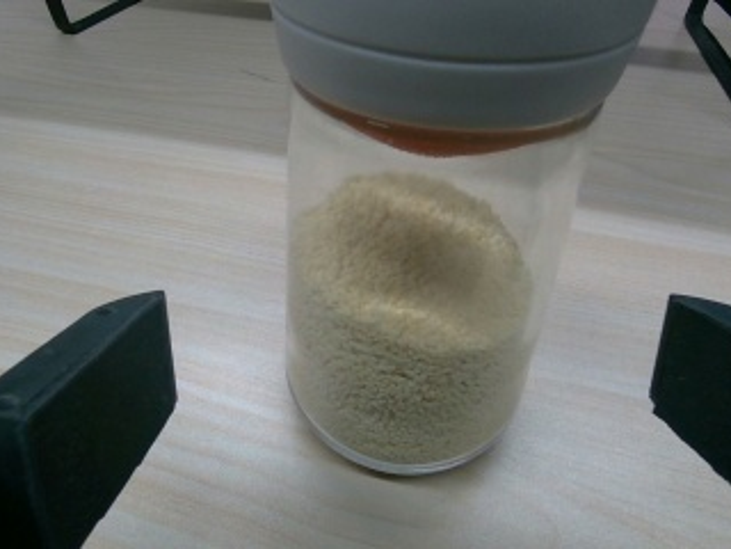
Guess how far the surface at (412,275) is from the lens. Around 7.4 cm.
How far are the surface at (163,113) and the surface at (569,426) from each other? Around 20.8 cm.
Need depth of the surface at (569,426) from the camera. Around 11.7 cm.
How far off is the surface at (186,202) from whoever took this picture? Around 17.7 cm.
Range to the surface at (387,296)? Around 7.6 cm.
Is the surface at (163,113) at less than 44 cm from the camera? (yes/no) Yes.
